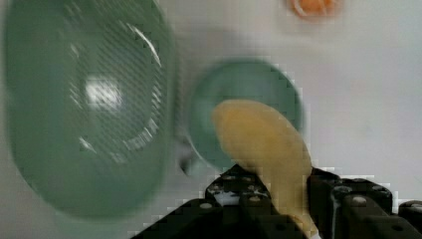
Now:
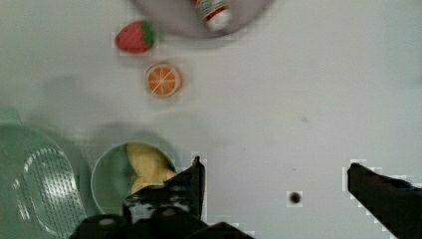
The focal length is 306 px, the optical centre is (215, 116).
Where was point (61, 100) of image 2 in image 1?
out of view
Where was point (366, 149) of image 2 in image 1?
out of view
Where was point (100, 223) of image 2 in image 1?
on the gripper
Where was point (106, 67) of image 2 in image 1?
out of view
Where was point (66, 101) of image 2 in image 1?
out of view
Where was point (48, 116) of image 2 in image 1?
out of view
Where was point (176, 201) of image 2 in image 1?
on the gripper
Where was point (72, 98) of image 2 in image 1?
out of view
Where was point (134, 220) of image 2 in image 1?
on the gripper
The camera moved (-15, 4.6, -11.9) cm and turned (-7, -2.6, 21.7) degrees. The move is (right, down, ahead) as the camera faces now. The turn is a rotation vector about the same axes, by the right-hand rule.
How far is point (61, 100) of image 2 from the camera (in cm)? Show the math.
Match in image 1: out of view, so can't triangulate
Depth ≈ 48.8 cm
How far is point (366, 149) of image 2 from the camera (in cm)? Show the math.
Match in image 1: out of view, so can't triangulate
Depth ≈ 46.8 cm
